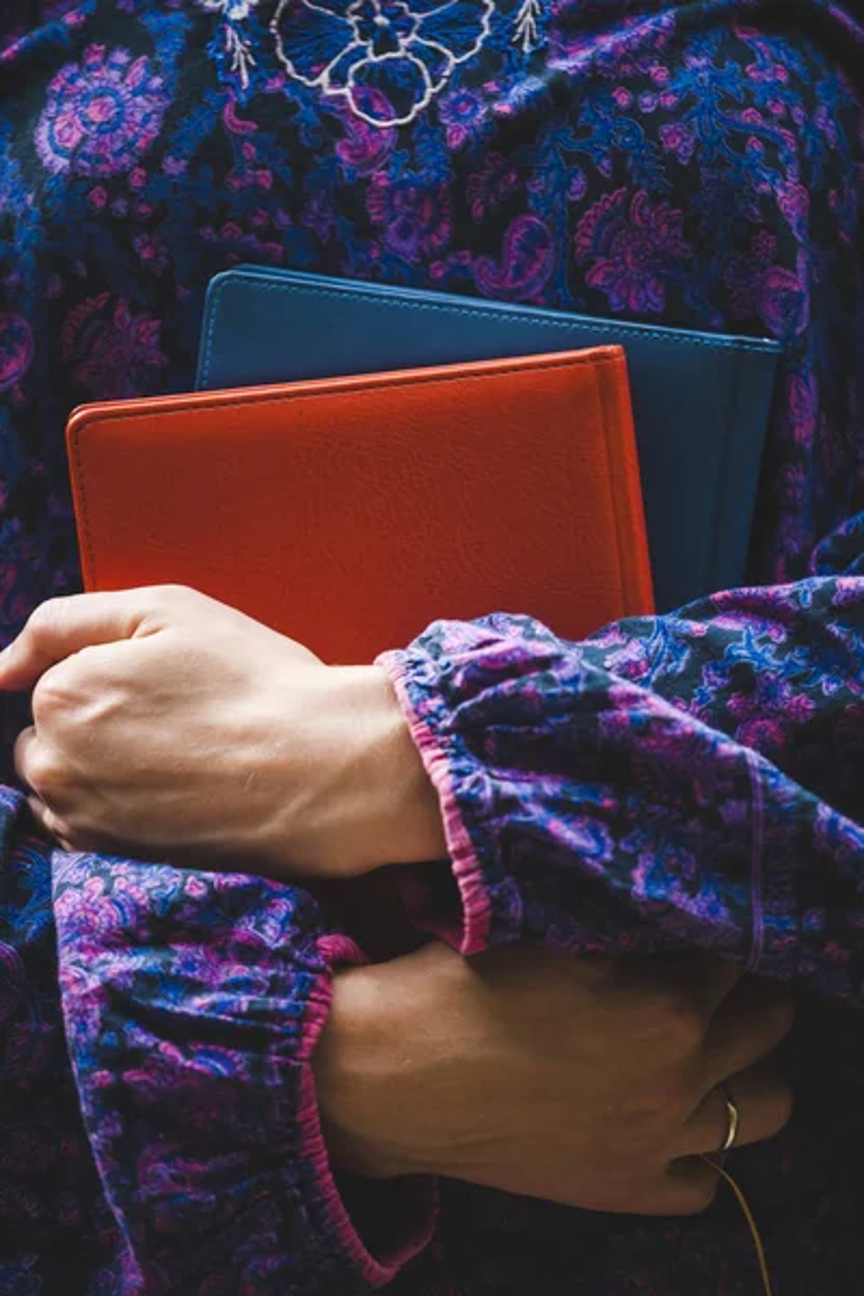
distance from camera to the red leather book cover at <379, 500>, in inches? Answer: Depth: 21.0 in.
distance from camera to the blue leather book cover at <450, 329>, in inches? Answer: Depth: 21.2 in.
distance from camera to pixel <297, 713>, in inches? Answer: Depth: 19.6 in.
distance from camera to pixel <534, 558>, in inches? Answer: Depth: 21.1 in.
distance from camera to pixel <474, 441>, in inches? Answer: Depth: 20.8 in.
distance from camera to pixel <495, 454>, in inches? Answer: Depth: 20.9 in.
